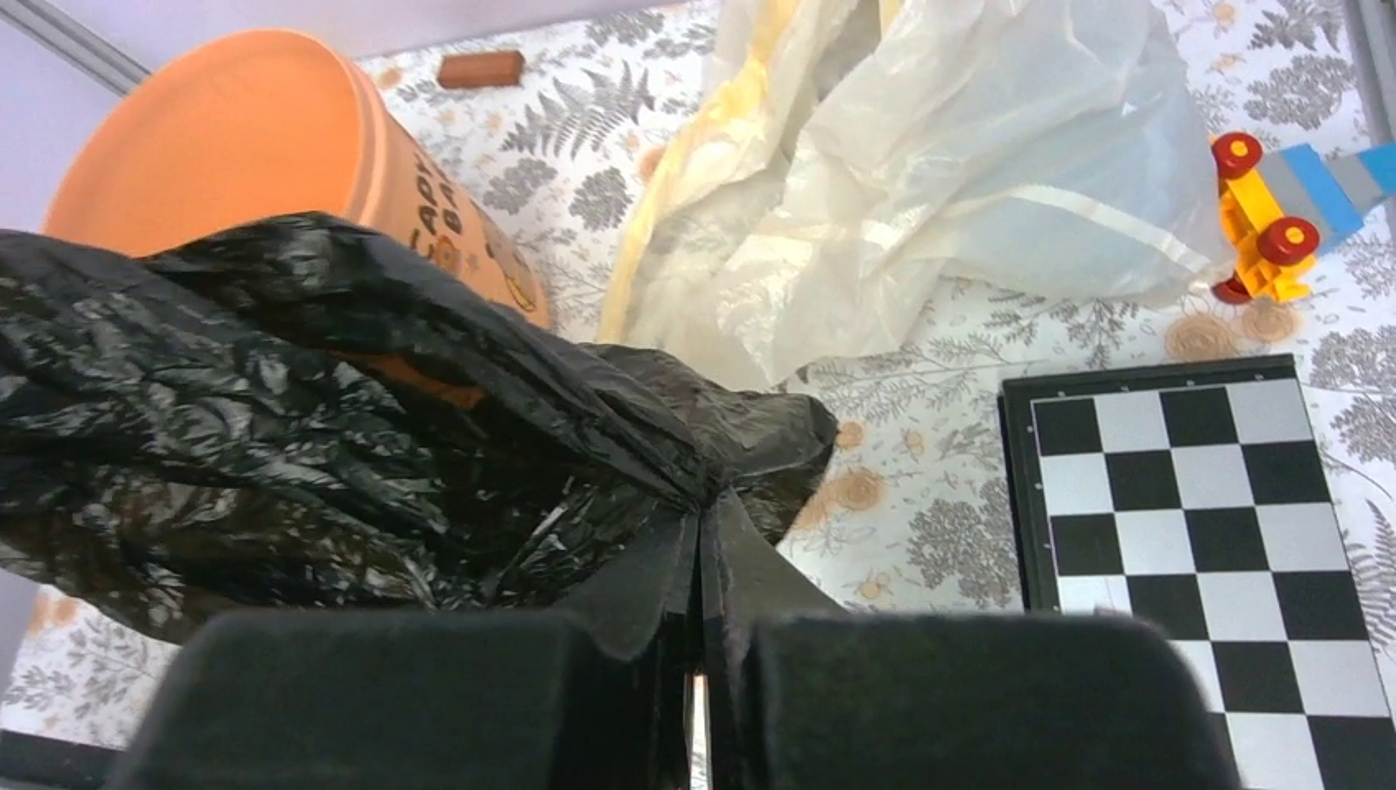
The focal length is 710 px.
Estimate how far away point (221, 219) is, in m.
0.50
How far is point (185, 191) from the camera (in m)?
0.48
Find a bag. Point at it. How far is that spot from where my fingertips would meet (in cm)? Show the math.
Where the fingertips would meet: at (700, 490), depth ≈ 14.9 cm
Bag: at (972, 144), depth ≈ 38.1 cm
Forward = object depth - fingertip depth = 38.1 - 14.9 = 23.2 cm
Right of the fingertips ≈ 14.5 cm
Down from the fingertips ≈ -15.8 cm
Straight-line distance = sqrt(forward^2 + right^2 + down^2) = sqrt(23.2^2 + 14.5^2 + (-15.8)^2) = 31.6 cm
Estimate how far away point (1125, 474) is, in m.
0.41
